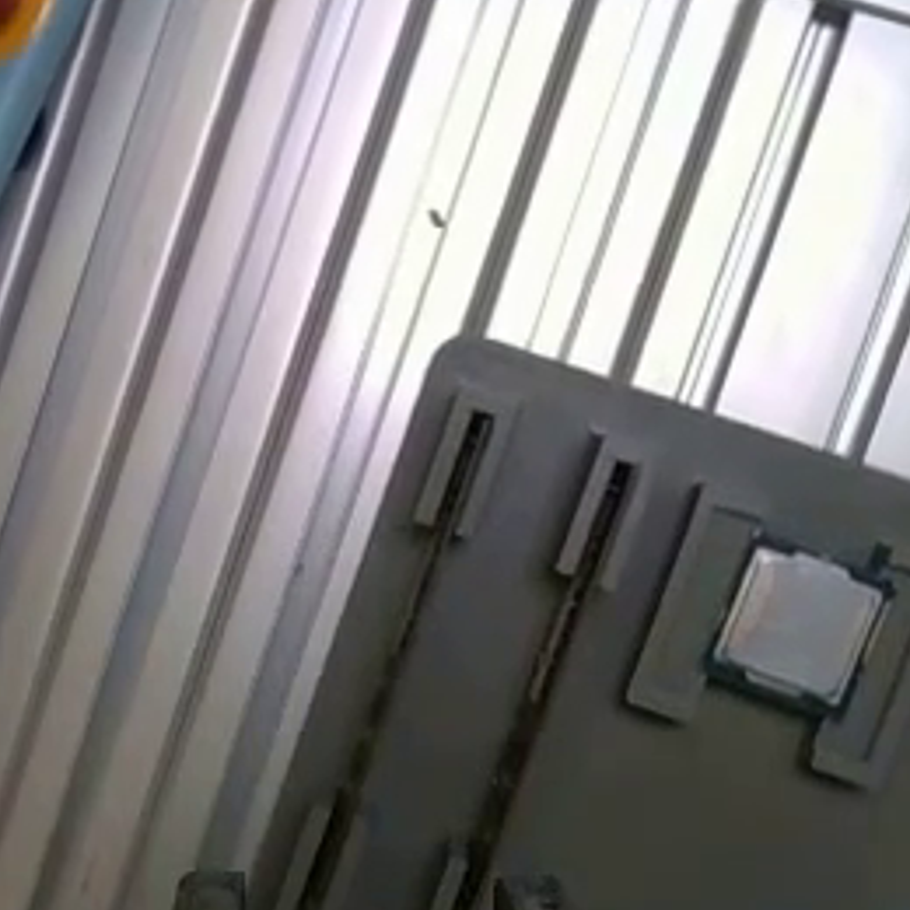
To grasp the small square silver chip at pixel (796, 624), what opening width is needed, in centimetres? 3.4 centimetres.
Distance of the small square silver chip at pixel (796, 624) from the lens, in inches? 13.1 inches.
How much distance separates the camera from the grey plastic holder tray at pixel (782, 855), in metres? 0.346 metres.
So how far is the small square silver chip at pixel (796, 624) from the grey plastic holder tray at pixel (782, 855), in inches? 2.4 inches.
